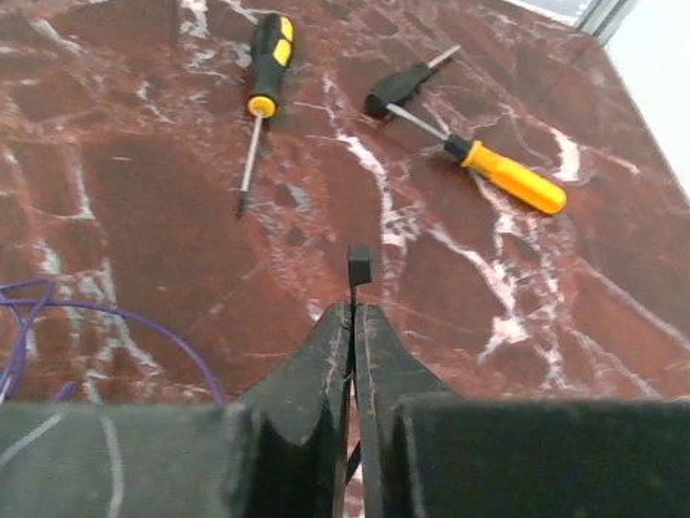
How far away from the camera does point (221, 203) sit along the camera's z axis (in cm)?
28.3

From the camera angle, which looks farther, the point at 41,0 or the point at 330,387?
the point at 41,0

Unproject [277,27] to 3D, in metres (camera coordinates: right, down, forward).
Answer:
(-0.041, -0.142, 0.349)

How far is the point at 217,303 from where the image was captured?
24.9cm

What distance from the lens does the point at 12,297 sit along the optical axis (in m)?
0.218

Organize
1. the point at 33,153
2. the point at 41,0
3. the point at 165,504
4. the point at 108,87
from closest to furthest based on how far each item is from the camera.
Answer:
the point at 165,504, the point at 33,153, the point at 108,87, the point at 41,0

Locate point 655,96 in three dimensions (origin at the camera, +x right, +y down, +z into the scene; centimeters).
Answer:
(31.1, -16.3, 56.3)

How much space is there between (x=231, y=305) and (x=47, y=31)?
0.191 metres

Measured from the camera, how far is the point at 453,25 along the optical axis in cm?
49.8

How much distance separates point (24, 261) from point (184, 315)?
65 mm

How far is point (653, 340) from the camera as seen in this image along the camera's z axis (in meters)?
0.342

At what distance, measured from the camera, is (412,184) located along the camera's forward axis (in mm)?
346

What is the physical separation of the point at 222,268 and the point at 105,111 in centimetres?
10.8

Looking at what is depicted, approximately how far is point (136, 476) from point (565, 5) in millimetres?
734

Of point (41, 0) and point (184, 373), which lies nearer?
point (184, 373)

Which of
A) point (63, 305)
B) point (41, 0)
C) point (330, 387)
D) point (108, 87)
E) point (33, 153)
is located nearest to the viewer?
point (330, 387)

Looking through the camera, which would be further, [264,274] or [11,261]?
[264,274]

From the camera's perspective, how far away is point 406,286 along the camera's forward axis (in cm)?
29.5

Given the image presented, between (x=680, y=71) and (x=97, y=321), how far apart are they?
562 millimetres

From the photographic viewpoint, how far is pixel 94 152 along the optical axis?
0.273 m

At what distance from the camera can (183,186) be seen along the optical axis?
0.919 feet

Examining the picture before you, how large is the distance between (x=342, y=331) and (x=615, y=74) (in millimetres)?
565

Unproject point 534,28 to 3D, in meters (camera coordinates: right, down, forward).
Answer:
(0.190, -0.230, 0.564)
